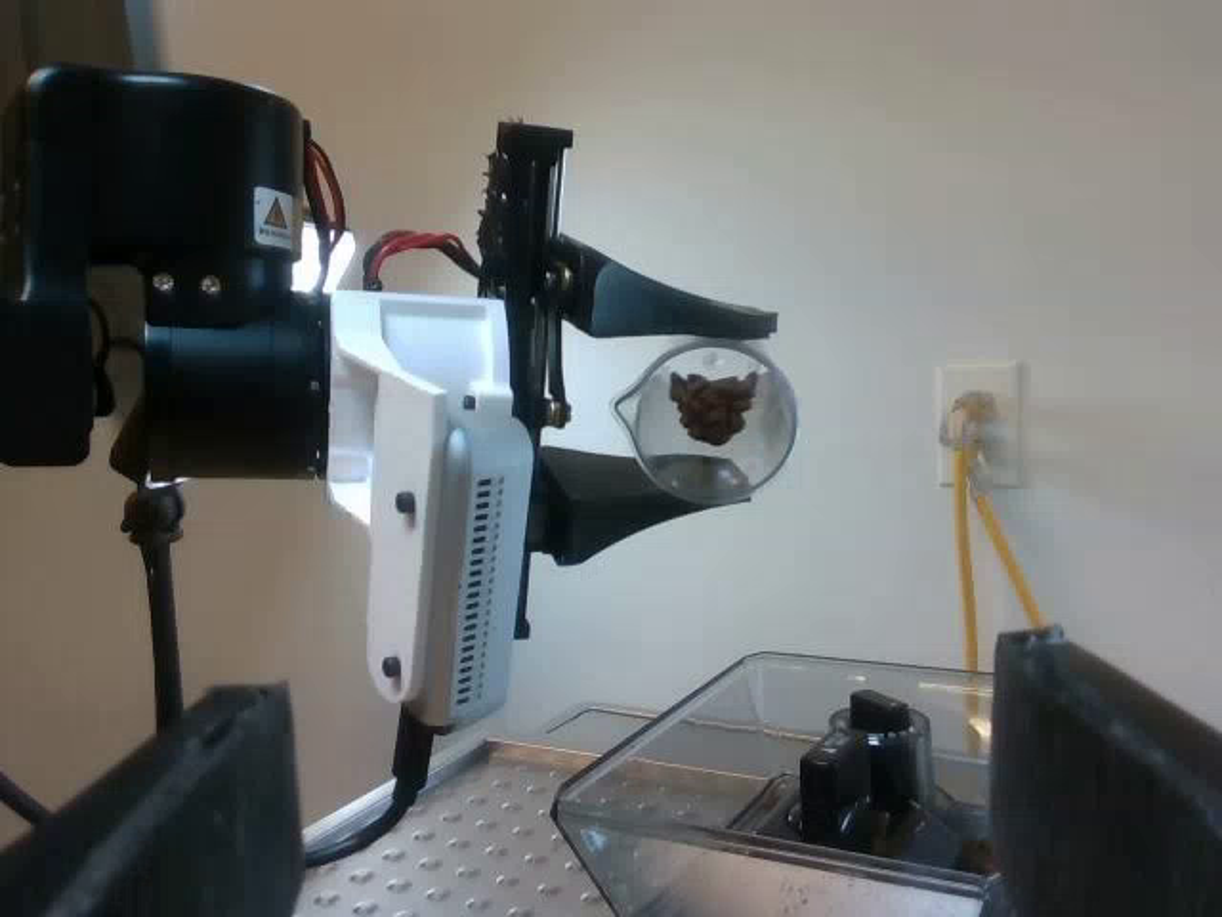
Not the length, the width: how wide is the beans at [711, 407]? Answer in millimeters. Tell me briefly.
Edge to edge, the beans at [711, 407] spans 24 mm.

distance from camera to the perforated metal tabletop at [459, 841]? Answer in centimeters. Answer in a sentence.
From where the picture was taken, the perforated metal tabletop at [459, 841] is about 45.9 cm away.

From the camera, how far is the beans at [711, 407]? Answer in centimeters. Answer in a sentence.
The beans at [711, 407] lies at roughly 39.2 cm from the camera.

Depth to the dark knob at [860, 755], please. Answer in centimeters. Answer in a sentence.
Relative to the camera, the dark knob at [860, 755] sits at a depth of 37.1 cm.

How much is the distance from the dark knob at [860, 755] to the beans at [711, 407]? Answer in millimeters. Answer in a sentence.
The straight-line distance between the dark knob at [860, 755] and the beans at [711, 407] is 122 mm.

